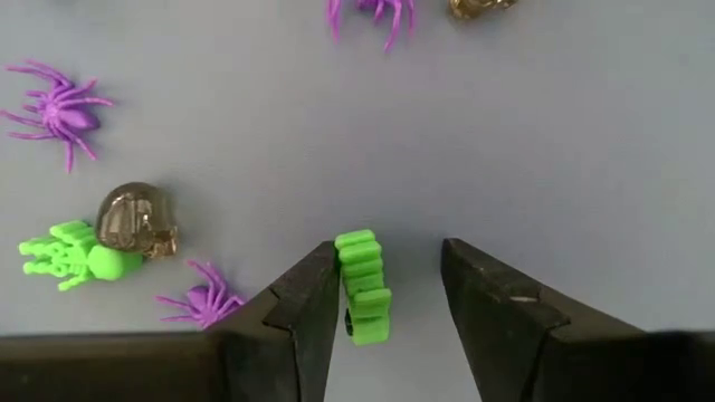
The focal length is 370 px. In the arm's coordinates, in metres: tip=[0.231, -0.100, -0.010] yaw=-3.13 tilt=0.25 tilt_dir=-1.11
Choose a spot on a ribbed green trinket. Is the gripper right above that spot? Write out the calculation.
Ribbed green trinket: pixel (363, 284)
Going straight down, the gripper lands at: (390, 262)
Offset right in the picture ≈ -0.007 m
Offset up in the picture ≈ -0.004 m
Picture right, in the arm's axes = (cos(yaw), sin(yaw)) = (cos(-3.13), sin(-3.13)) = (-1.000, -0.012)
Picture up, in the arm's axes = (-sin(yaw), cos(yaw)) = (0.012, -1.000)
Move = offset right × picture right + offset up × picture up = -0.007 × (-1.000, -0.012) + (-0.004) × (0.012, -1.000) = (0.007, 0.004) m
New position = tip + move = (0.231, -0.100) + (0.007, 0.004) = (0.238, -0.096) m
Distance to move = √(0.007² + 0.004²) = 0.008 m
Lined up (within 0.02 m)? 0.008 < 0.02, so yes
